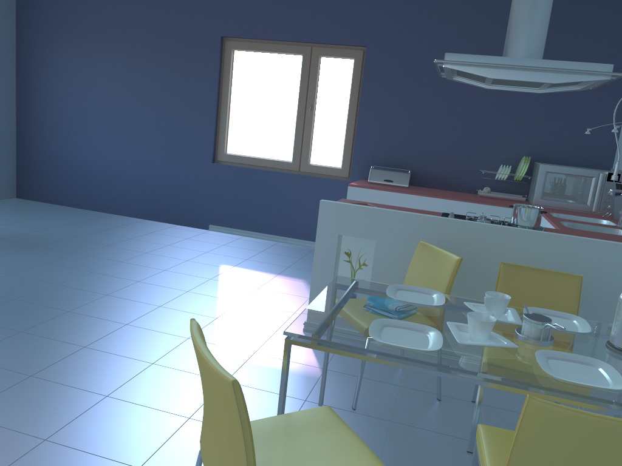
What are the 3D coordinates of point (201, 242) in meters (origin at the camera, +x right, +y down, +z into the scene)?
(-1.05, 0.09, 5.17)

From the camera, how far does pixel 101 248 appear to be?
4570 millimetres

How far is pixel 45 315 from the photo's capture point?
305cm

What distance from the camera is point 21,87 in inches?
239

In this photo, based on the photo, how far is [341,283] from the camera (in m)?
2.21

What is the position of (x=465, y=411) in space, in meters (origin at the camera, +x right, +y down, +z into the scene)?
(0.71, 0.82, 2.48)

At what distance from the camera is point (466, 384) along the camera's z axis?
276cm

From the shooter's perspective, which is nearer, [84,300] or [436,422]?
[436,422]

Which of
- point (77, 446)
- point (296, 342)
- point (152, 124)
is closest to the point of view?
point (296, 342)

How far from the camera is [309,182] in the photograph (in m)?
5.34

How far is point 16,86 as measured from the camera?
20.0ft

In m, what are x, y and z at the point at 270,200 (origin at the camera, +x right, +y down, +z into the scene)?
(-0.41, -0.33, 5.49)

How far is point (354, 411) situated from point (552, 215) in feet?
7.89

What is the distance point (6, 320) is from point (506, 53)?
10.1 ft

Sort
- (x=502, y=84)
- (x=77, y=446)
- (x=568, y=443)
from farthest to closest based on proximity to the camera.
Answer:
(x=502, y=84) → (x=77, y=446) → (x=568, y=443)

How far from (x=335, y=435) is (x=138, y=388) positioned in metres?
1.22

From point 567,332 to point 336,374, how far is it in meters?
1.18

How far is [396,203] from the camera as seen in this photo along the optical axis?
14.9 feet

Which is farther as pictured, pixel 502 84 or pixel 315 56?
pixel 315 56

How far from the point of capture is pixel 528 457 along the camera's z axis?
120 cm

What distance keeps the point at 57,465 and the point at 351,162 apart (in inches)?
155

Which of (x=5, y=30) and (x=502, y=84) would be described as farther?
(x=5, y=30)

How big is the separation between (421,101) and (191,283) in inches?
105
